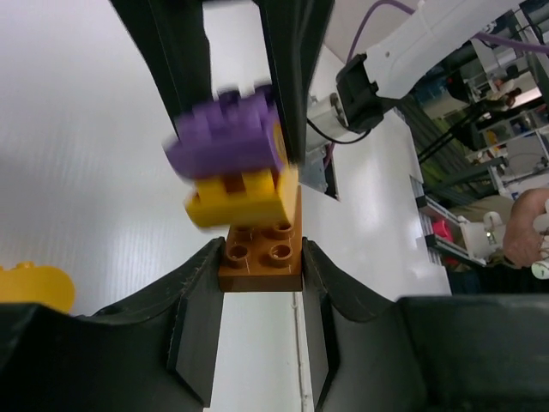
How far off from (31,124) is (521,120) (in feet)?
16.298

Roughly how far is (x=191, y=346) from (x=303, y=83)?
10.2 centimetres

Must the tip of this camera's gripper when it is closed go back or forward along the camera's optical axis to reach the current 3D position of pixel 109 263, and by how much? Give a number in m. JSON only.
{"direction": "forward", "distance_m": 0.124}

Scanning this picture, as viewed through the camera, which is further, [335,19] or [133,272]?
[335,19]

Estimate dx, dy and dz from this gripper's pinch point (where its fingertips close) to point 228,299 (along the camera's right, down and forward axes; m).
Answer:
(-0.044, 0.078, 0.199)

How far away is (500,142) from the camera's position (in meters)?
3.917

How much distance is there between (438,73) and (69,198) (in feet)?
17.188

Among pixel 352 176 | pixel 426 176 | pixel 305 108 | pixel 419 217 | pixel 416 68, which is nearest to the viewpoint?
pixel 305 108

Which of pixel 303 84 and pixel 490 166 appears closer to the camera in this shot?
pixel 303 84

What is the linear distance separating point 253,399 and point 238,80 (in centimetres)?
40.4

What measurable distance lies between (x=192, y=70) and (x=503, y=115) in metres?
5.073

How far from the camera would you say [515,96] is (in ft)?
13.583

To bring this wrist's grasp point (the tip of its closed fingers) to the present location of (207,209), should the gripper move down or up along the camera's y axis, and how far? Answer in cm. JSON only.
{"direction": "up", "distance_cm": 1.7}

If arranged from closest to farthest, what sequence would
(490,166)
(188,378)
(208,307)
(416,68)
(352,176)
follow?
(188,378) → (208,307) → (416,68) → (352,176) → (490,166)

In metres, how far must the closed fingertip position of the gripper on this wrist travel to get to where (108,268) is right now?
0.182

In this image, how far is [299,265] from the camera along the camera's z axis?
12.7 centimetres

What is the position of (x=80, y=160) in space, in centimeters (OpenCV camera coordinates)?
(-16.7, -3.8, 28.2)

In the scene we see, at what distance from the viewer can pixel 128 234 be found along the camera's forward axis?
0.292 m

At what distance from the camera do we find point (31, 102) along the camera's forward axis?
10.57 inches

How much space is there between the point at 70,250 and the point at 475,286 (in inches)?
44.51

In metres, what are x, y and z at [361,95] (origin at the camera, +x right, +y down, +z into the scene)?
(0.112, -0.147, 0.447)

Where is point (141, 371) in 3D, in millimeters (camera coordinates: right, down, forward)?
(-24, 29, 58)

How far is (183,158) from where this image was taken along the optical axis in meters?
0.099

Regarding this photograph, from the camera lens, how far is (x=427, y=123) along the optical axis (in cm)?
450.2

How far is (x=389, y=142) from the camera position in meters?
0.890

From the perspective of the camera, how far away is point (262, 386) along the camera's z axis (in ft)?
1.129

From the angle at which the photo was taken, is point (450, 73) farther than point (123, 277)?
Yes
